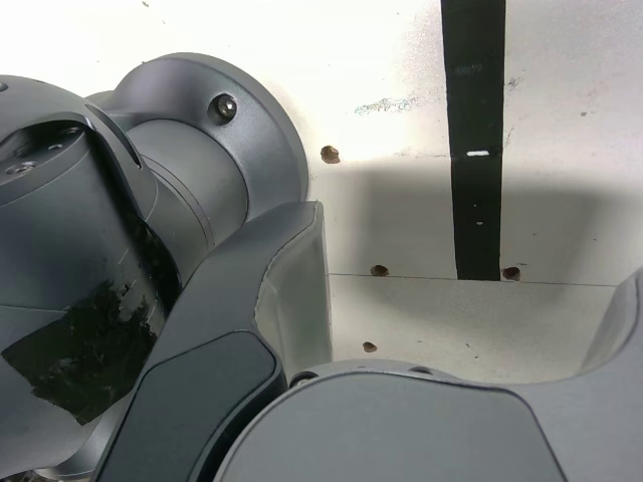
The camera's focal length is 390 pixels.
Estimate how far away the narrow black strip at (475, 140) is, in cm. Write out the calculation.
True size ≈ 2.0 cm
Endpoints: (449, 140), (502, 140)
Apparent size = 502 − 449 = 53 px
Depth = focal length × true size / apparent size = 390 × 2.0 / 53 = 14.7 cm
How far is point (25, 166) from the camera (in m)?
0.094
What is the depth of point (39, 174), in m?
0.094
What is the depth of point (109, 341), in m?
0.113
